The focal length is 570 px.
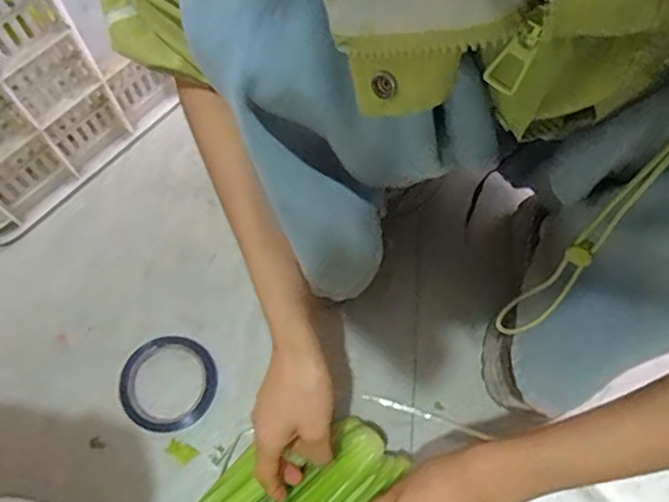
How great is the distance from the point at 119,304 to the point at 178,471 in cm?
19.3

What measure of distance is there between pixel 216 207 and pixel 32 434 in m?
0.31

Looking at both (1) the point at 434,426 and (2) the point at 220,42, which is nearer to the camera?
(2) the point at 220,42

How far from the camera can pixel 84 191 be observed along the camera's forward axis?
704 mm

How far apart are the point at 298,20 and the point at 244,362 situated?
1.520 ft

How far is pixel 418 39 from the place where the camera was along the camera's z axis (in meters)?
0.20

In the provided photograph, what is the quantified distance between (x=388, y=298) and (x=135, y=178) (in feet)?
1.14

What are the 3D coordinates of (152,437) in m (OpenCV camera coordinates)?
(-0.186, 0.190, 0.591)

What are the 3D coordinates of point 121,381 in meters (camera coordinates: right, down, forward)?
(-0.225, 0.137, 0.609)

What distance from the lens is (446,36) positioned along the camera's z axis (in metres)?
0.19

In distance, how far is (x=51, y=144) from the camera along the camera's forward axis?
2.111ft

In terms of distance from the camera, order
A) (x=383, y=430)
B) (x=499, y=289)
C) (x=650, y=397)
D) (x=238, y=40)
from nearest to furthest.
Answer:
(x=238, y=40)
(x=650, y=397)
(x=383, y=430)
(x=499, y=289)

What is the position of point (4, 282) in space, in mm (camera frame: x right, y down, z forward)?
(-378, 36, 659)

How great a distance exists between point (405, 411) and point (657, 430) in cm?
27.7

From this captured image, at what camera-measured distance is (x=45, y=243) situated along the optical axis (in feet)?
2.20

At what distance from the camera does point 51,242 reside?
0.67 m

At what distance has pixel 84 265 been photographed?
2.166 feet

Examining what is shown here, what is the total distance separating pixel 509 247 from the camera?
26.17 inches

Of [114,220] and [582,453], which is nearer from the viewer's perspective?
[582,453]

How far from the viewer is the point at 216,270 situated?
2.197 ft

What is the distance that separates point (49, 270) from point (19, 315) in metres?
0.06

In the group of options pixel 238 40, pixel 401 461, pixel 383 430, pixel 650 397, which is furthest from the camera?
pixel 383 430

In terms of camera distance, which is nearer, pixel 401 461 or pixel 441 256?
pixel 401 461
